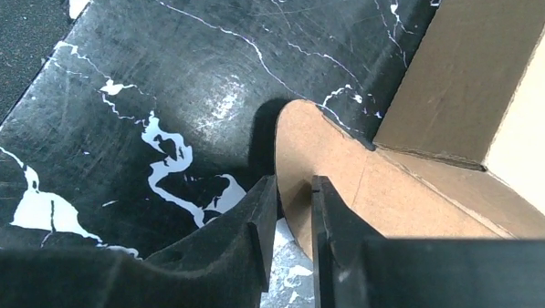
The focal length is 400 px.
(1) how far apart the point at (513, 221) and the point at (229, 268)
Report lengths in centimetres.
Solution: About 14.8 centimetres.
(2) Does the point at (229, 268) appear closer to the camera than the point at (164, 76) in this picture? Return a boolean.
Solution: True
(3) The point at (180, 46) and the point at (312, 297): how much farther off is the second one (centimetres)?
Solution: About 3.4 centimetres.
